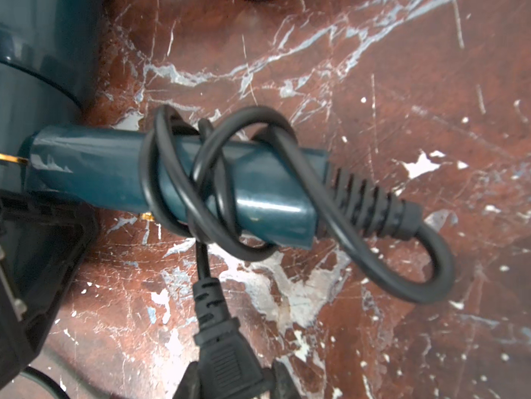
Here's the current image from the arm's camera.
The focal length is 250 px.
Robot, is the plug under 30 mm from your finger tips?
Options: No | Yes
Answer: Yes
